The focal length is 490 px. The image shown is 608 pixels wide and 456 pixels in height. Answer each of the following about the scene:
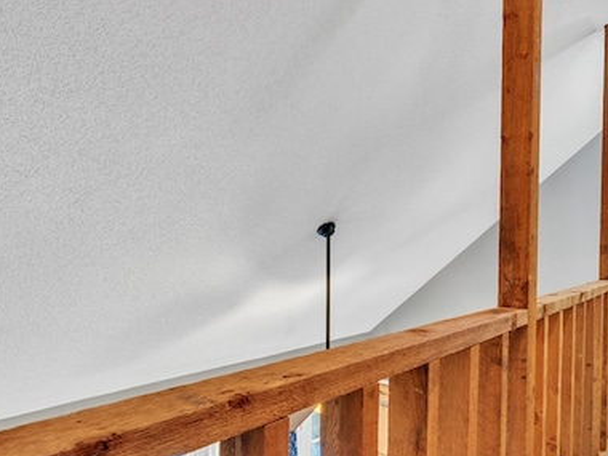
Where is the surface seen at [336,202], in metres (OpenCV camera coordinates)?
(0.19, -0.13, 2.59)

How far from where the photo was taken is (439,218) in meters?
3.57

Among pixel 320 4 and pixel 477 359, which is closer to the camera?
pixel 477 359

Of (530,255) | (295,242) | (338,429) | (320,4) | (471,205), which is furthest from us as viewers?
(471,205)

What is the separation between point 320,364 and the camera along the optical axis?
0.67 m

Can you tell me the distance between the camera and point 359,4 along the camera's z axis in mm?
1616

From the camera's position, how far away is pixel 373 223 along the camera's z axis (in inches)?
118

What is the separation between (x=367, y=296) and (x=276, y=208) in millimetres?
2234

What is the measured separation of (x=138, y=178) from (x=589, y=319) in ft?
6.18

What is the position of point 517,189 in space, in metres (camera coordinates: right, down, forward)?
(0.56, -0.10, 1.22)

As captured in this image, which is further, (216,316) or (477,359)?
(216,316)

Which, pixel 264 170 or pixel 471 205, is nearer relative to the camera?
pixel 264 170

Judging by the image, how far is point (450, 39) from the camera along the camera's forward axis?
78.7 inches

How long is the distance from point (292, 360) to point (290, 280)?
2.50 m

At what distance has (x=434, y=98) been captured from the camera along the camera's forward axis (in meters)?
2.26

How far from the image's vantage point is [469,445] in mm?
968

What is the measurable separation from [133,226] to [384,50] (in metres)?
1.18

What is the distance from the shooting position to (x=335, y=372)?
65 centimetres

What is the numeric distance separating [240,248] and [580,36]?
7.11 feet

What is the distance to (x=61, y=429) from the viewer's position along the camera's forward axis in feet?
1.50

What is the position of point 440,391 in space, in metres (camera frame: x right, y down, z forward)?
(0.29, 0.35, 0.99)

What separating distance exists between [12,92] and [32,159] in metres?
0.24

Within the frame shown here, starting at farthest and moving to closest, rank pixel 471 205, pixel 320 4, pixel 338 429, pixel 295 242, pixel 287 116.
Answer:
pixel 471 205, pixel 295 242, pixel 287 116, pixel 320 4, pixel 338 429
